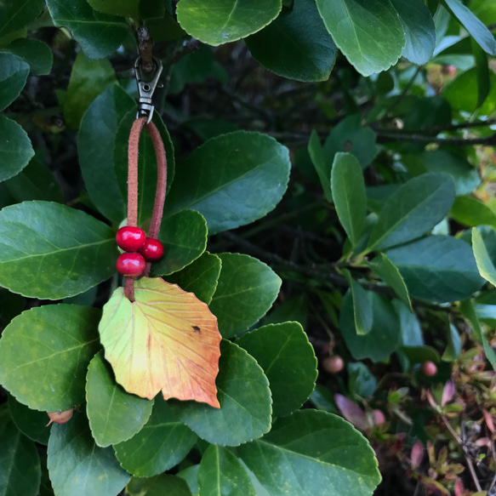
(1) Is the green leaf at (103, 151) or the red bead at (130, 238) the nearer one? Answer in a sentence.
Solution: Between the red bead at (130, 238) and the green leaf at (103, 151), the nearer to the camera turns out to be the red bead.
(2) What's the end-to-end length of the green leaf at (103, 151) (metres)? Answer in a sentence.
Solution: Measured end to end, the green leaf at (103, 151) is approximately 0.072m.
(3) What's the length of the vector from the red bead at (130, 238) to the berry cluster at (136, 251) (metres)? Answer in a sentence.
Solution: Between the red bead at (130, 238) and the berry cluster at (136, 251), the distance is 0.009m.
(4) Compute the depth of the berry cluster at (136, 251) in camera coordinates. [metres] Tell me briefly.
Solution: The berry cluster at (136, 251) is at a depth of 0.299m.
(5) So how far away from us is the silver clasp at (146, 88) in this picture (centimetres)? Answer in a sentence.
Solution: The silver clasp at (146, 88) has a depth from the camera of 32.1cm.
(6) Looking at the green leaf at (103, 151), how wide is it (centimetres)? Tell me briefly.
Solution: The width of the green leaf at (103, 151) is 2.7cm.
